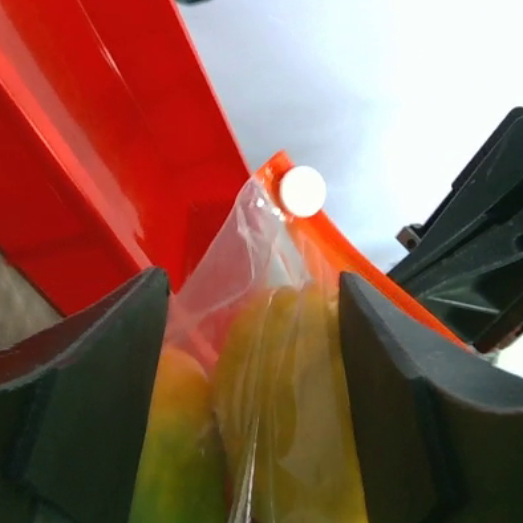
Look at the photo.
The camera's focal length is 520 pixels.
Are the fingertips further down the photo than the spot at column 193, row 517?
nope
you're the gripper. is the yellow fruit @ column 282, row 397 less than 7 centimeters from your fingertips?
yep
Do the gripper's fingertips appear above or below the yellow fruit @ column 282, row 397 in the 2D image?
above
